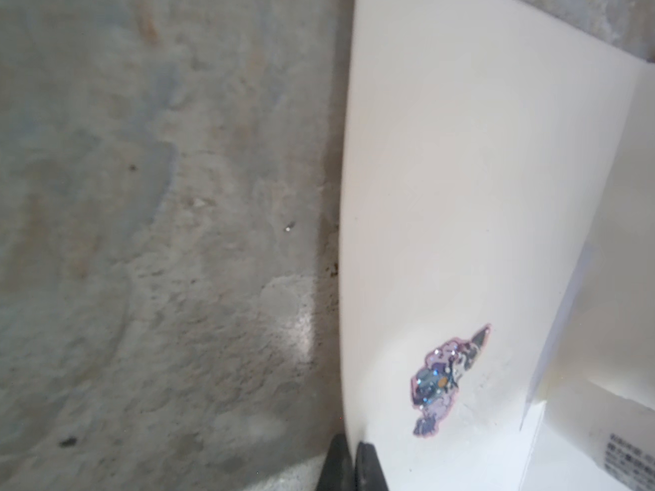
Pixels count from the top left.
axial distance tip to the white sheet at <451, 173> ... 0.024m
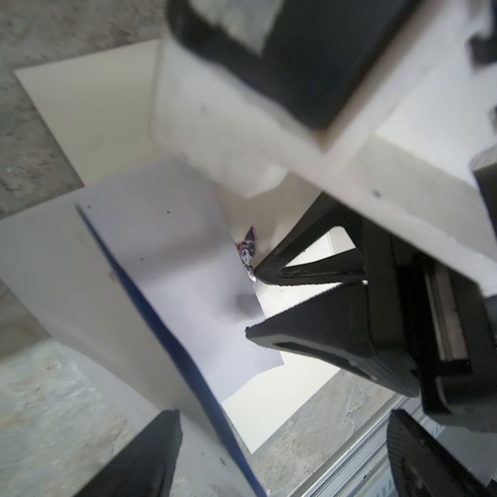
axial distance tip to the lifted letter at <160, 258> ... 0.056m
